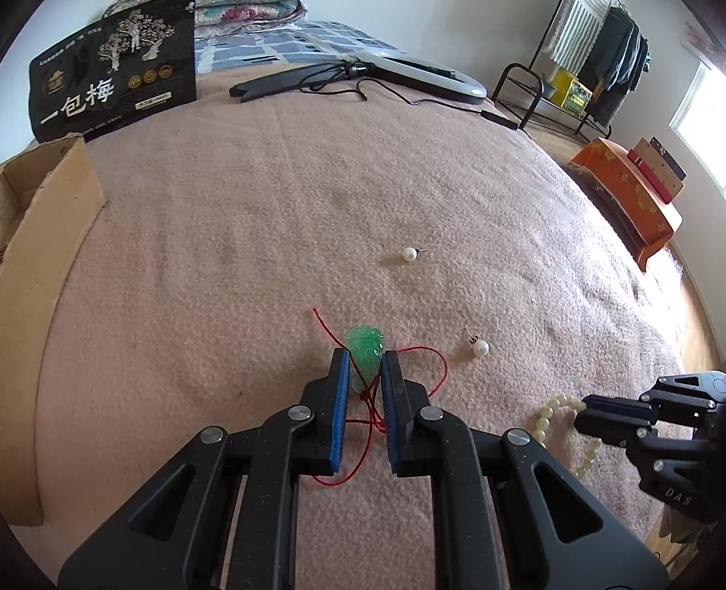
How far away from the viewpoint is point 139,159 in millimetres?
176

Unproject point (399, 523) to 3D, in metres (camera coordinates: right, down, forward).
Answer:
(0.016, 0.101, 0.096)

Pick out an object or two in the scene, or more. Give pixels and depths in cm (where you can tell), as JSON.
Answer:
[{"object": "bracelet", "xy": [548, 410]}, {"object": "green pendant", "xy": [366, 348], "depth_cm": 12.5}, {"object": "black snack bag", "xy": [116, 67]}, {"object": "red cord", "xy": [447, 367]}, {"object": "open cardboard box", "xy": [42, 252]}]

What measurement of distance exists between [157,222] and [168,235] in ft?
0.061

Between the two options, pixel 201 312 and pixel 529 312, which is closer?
pixel 201 312

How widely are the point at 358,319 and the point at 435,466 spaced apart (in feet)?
0.285

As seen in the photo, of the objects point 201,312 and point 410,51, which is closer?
point 201,312

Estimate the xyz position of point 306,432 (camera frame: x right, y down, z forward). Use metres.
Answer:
(-0.016, 0.040, 0.075)

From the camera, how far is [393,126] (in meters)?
0.264

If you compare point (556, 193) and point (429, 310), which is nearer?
point (429, 310)

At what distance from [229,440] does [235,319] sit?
0.072m

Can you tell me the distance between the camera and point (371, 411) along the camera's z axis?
118 mm

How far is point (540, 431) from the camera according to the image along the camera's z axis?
4.94 inches

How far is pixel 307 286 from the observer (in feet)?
0.481

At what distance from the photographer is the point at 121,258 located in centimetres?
12.9

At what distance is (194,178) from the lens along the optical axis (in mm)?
173

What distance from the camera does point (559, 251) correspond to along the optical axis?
214mm

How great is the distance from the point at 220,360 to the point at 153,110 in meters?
0.323
